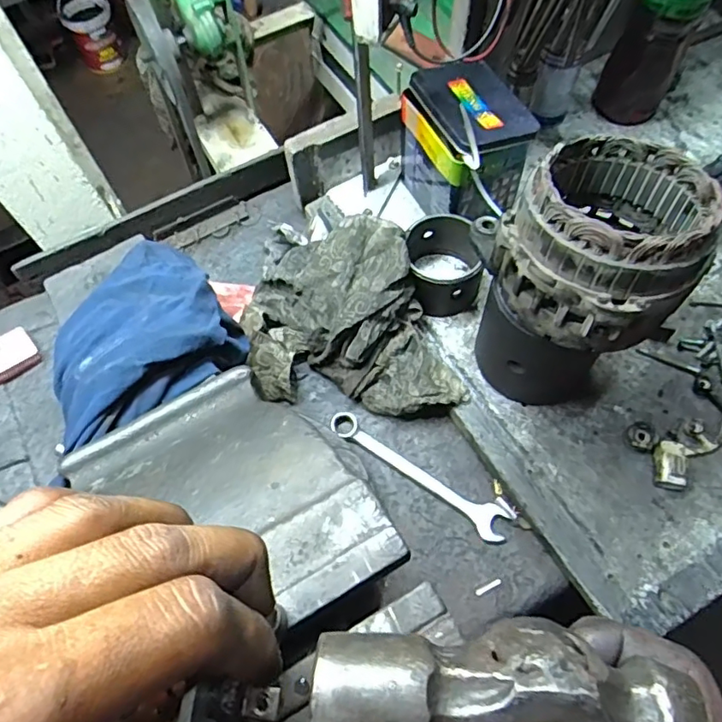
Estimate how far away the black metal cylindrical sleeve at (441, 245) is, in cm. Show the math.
Edges: (446, 214), (446, 317)
True span across the line of sight ≈ 11.0 cm
Apparent span = 317 - 214 = 103 px
Focal length ≈ 550 px
Distance from the camera = focal length * true span / apparent span = 550 * 11.0 / 103 = 58.7 cm
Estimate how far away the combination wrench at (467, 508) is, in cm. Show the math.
Edges: (332, 416), (505, 540)
True span across the line of sight ≈ 21.2 cm
Apparent span = sqrt((505 - 332)^2 + (540 - 416)^2) = 213 px
Distance from the camera = focal length * true span / apparent span = 550 * 21.2 / 213 = 54.7 cm
